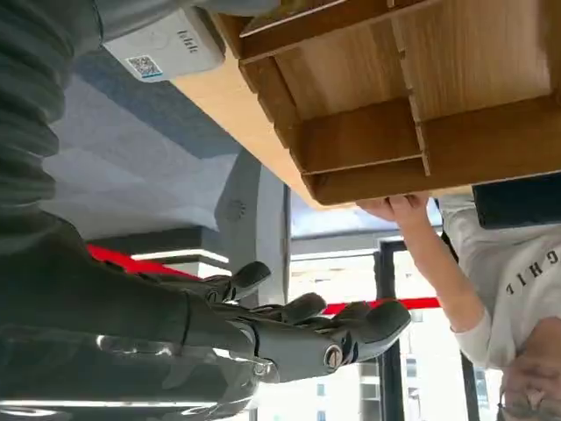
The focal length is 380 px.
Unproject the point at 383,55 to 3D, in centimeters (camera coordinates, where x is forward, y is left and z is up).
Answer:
(26.7, -7.4, 11.1)

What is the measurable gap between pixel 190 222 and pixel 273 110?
306.7 centimetres

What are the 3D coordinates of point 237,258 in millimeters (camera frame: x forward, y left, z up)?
(1401, 152, -174)

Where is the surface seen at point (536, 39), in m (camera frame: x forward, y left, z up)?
(0.238, -0.170, 0.114)

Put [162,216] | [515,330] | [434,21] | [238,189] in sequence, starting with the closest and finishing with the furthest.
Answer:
[434,21] → [515,330] → [238,189] → [162,216]

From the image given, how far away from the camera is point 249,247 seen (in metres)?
1.394

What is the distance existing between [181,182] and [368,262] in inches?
88.12

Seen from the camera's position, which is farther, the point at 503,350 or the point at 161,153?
the point at 161,153

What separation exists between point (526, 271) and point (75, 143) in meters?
2.075

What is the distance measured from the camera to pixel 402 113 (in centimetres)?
28.5

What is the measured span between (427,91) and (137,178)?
2364mm

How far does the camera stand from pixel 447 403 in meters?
3.147

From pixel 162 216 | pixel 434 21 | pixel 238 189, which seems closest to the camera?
pixel 434 21

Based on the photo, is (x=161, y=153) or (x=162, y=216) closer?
(x=161, y=153)

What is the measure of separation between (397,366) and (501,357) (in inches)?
107.16

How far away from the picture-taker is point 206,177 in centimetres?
240.1

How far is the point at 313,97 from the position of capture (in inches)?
11.99

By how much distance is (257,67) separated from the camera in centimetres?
26.3

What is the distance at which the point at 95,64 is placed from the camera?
4.792 feet

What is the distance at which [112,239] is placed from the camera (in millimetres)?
3696

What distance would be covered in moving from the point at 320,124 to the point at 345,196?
0.064 meters

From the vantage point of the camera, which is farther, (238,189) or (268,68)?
(238,189)

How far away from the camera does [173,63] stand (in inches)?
12.55
